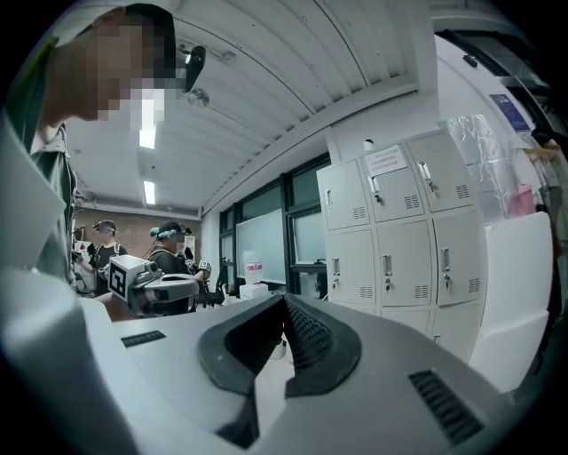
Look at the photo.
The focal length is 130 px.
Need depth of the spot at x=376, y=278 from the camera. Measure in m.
About 0.60 meters.
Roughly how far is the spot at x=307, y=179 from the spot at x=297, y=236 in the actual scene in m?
Somewhere around 0.91 meters.
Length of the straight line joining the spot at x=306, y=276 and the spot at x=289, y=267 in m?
Straight line: 0.28 meters.
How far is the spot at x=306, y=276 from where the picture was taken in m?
It's 1.84 meters away.
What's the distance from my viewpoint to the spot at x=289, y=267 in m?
1.85 meters or so.
